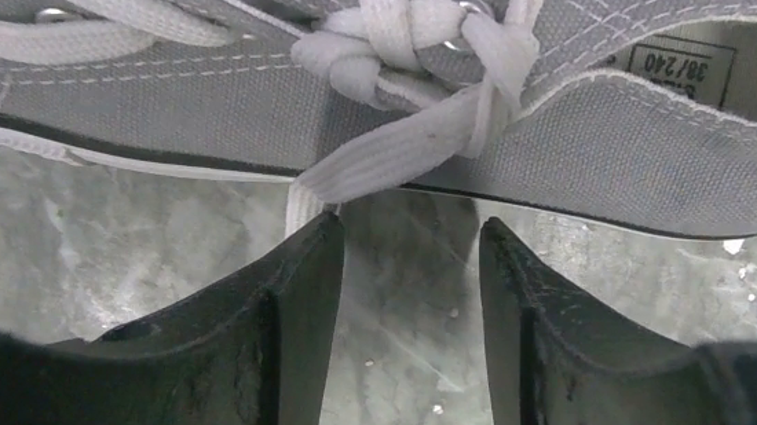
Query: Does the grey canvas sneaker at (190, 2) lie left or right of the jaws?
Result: Pretty sure it's left.
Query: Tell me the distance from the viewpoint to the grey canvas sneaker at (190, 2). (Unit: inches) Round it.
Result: Estimated at 4in.
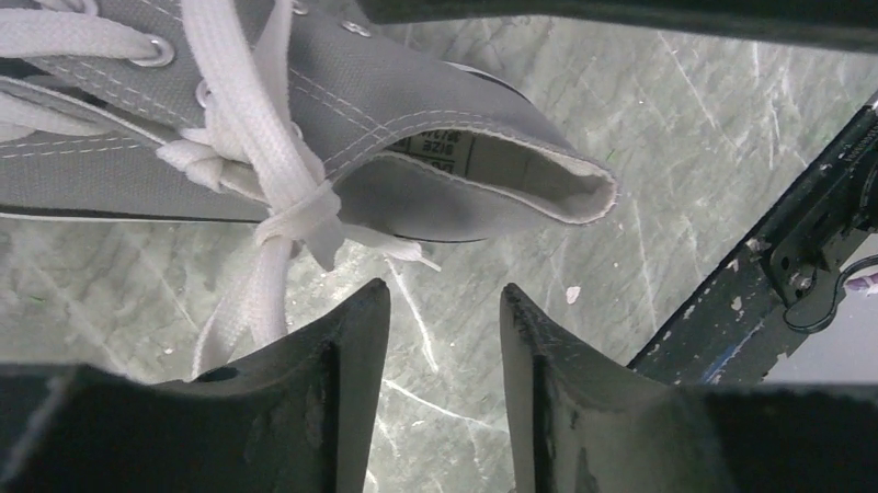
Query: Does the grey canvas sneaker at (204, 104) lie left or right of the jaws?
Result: Pretty sure it's left.
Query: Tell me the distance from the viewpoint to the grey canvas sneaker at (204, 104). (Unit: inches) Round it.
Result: Estimated at 4in.
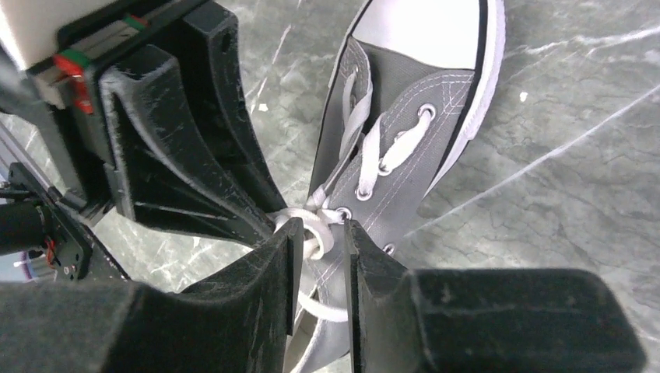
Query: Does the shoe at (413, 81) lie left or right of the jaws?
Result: Pretty sure it's right.
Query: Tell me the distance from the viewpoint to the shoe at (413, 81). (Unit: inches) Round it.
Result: Estimated at 6in.
